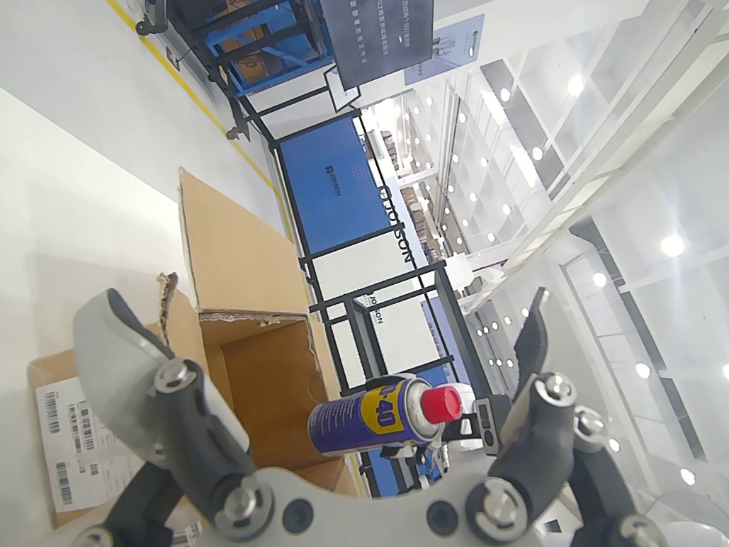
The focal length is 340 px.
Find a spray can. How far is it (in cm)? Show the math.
Pixel: (403, 410)
Edges: (380, 385), (387, 445)
Size in pixels = √((387 - 380)² + (445 - 385)²) = 60 px
Real size ≈ 5.9 cm
Depth = focal length × real size / size in pixels = 340 × 5.9 / 60 = 33.4 cm
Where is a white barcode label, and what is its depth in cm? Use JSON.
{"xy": [82, 482], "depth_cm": 23.2}
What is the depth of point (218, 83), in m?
2.71
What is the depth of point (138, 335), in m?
0.09
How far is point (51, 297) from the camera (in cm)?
29.6
